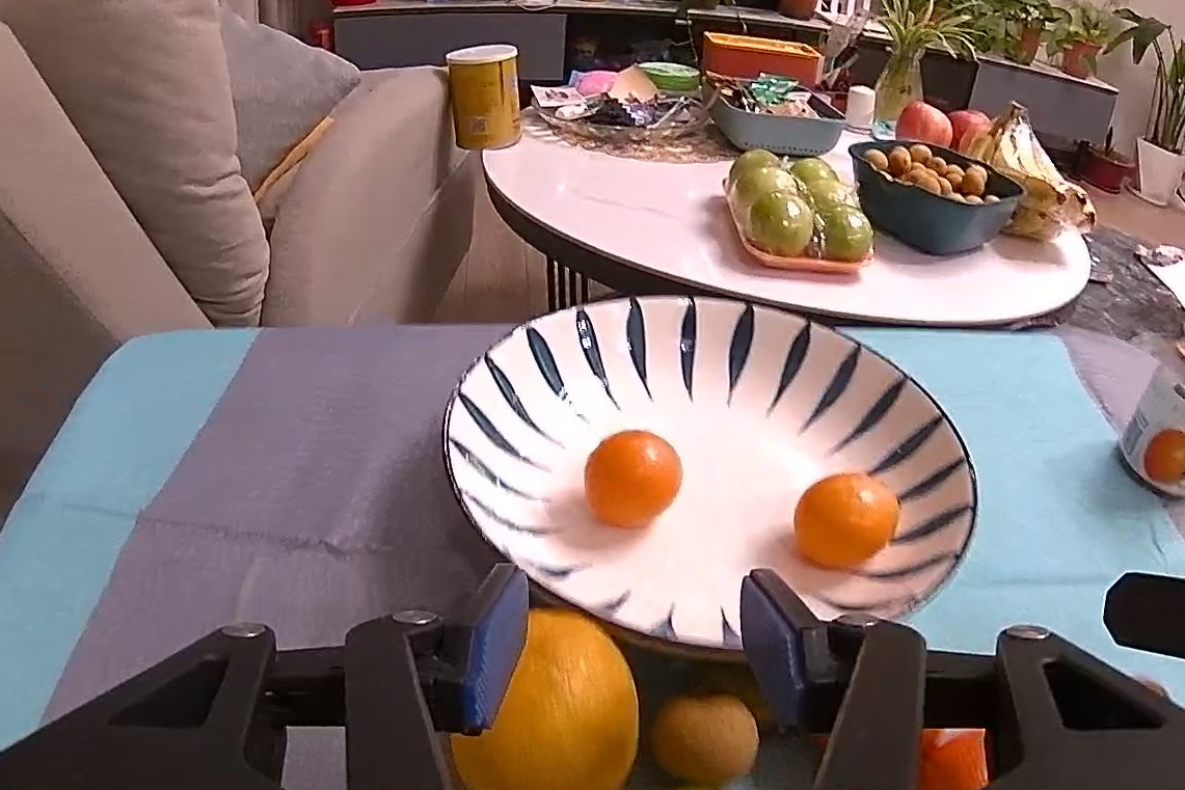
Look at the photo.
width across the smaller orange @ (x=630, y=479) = 1.2 in
